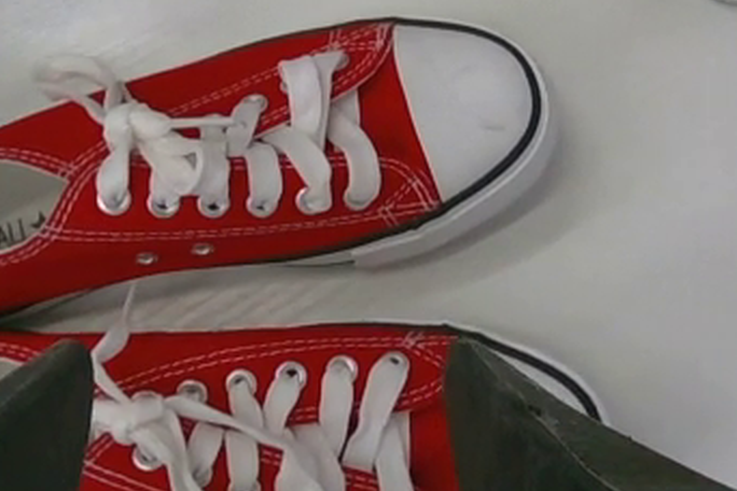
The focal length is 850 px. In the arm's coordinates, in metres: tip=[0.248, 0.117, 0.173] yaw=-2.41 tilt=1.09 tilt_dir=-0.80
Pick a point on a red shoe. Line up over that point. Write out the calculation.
Red shoe: pixel (365, 143)
Where the gripper would land: (299, 398)
Error right in the image ≈ 0.022 m
Error up in the image ≈ 0.081 m
Image right, in the arm's axes = (cos(yaw), sin(yaw)) = (cos(-2.41), sin(-2.41)) = (-0.744, -0.668)
Image up, in the arm's axes = (-sin(yaw), cos(yaw)) = (0.668, -0.744)
Move = error right × image right + error up × image up = 0.022 × (-0.744, -0.668) + 0.081 × (0.668, -0.744) = (0.038, -0.075) m
Goal = tip + move = (0.248, 0.117) + (0.038, -0.075) = (0.286, 0.042) m
Length of the move = √(0.038² + (-0.075)²) = 0.084 m
Already lined up (within 0.02 m)? 0.084 ≥ 0.02, so no
